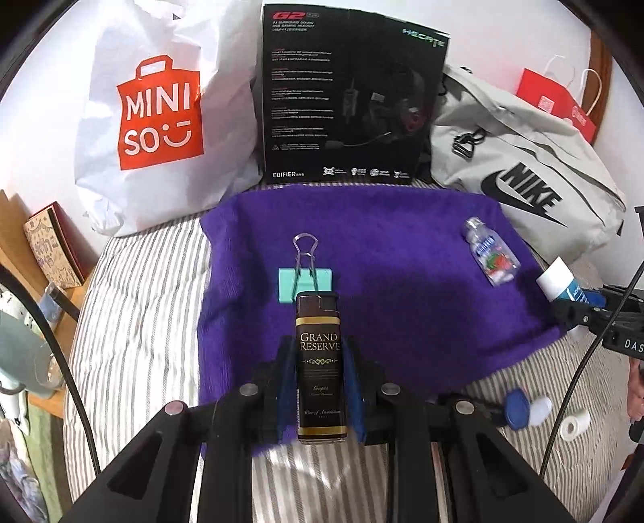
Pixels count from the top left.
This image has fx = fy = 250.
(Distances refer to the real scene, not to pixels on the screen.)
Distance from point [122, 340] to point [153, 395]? 0.065 meters
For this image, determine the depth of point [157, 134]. 0.150 meters
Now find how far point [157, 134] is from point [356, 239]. 0.215 meters
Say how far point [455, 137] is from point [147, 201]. 0.389 meters
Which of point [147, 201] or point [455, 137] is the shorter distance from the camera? point [147, 201]
